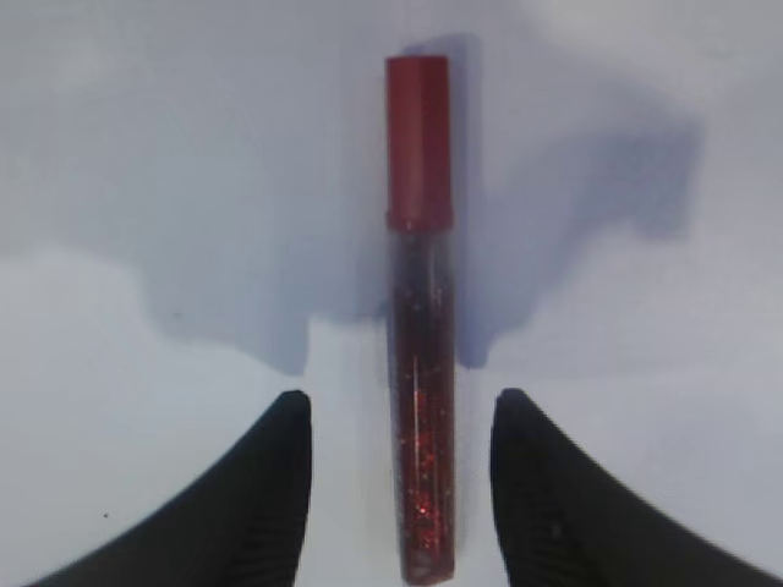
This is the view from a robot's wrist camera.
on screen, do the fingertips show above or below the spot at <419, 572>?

Above.

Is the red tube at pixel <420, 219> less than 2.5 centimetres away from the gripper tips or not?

No.

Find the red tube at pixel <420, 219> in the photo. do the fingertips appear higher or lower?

Lower.

